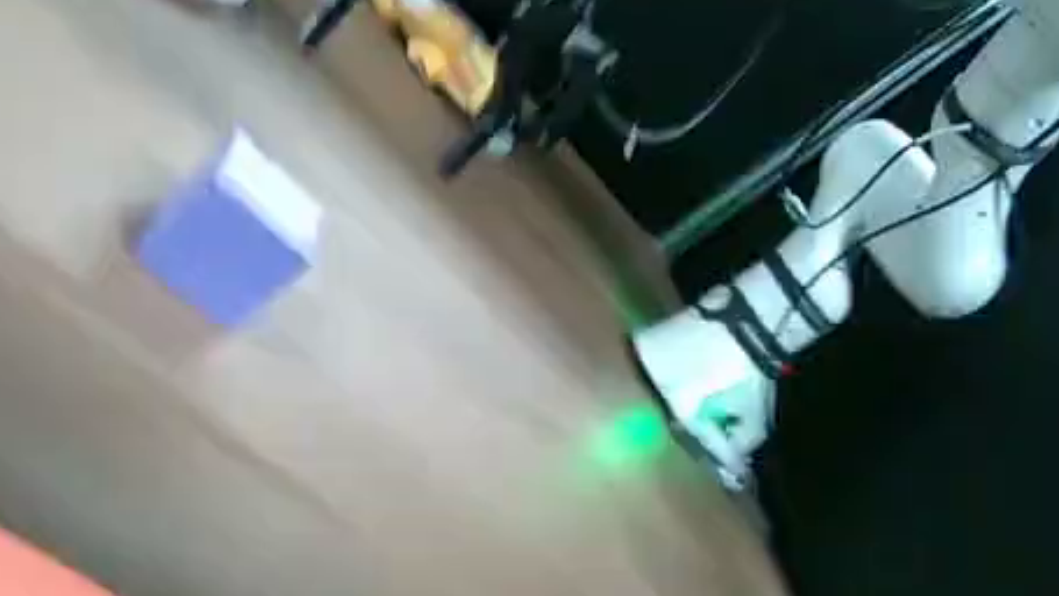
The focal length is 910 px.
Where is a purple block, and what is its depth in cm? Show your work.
Pixel: (231, 238)
Endpoints: (177, 293), (292, 181)
Apparent size = √((292 − 177)² + (293 − 181)²) = 161 px
True size ≈ 7.9 cm
Depth = focal length × true size ÷ apparent size = 910 × 7.9 ÷ 161 = 44.7 cm
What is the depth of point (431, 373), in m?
0.62
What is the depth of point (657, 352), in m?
1.06
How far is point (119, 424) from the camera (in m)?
0.36
